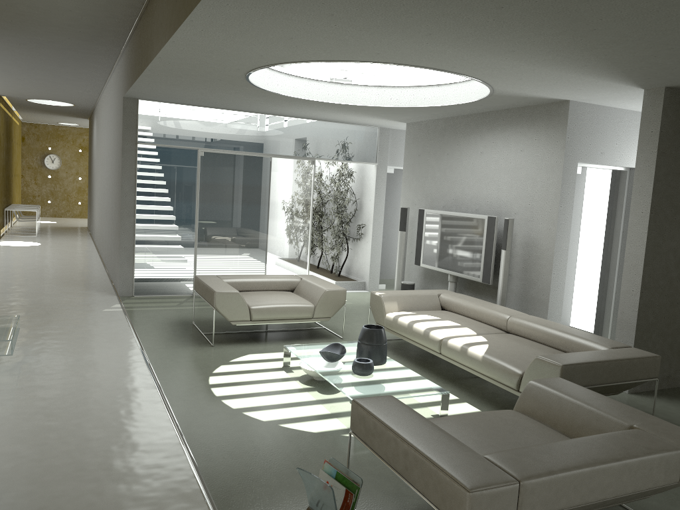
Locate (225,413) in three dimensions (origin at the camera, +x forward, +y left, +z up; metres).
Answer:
(4.27, 0.83, -1.15)

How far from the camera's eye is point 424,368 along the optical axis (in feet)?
18.6

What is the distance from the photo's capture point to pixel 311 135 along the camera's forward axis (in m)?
9.04

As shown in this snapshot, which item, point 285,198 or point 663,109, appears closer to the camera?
point 663,109

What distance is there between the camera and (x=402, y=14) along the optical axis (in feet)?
11.3

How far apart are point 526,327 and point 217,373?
2.79 metres

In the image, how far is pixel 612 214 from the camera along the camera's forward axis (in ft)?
21.8

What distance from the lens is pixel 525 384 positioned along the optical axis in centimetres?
431

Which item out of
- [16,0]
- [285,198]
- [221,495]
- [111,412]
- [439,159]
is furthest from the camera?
[285,198]

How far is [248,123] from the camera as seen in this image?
860 centimetres

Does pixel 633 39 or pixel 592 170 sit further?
pixel 592 170

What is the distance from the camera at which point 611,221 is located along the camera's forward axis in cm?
664

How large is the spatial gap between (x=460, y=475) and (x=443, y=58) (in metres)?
3.24

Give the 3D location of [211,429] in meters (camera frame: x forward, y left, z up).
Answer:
(3.98, 0.87, -1.18)

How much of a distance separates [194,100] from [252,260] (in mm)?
2454

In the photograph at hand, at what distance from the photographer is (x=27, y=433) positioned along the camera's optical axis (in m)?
3.73

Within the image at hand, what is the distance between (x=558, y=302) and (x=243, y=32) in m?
4.19

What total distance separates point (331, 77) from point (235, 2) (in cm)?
365

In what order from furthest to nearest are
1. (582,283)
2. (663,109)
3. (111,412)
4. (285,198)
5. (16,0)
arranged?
(285,198), (582,283), (16,0), (663,109), (111,412)

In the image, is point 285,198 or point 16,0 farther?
point 285,198

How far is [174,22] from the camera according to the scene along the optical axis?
13.9ft

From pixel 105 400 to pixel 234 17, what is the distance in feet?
9.42

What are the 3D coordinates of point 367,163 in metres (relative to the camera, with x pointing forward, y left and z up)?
(9.44, -0.44, 1.47)
